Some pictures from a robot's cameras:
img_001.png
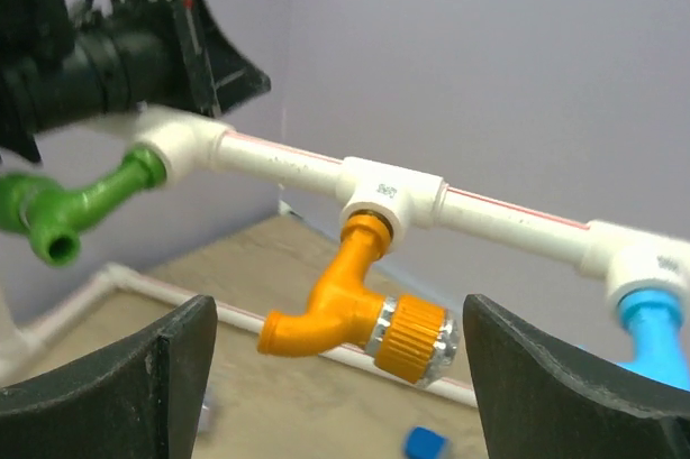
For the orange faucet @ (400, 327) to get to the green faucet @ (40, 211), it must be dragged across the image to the left.
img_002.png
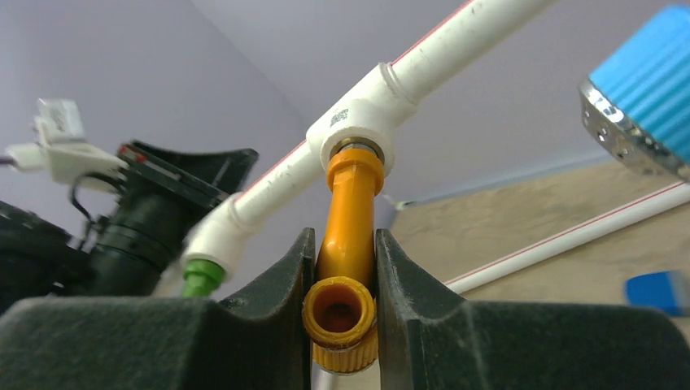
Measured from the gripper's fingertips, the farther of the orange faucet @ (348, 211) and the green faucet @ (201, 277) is the green faucet.
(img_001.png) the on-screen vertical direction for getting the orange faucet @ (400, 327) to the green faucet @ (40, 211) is up
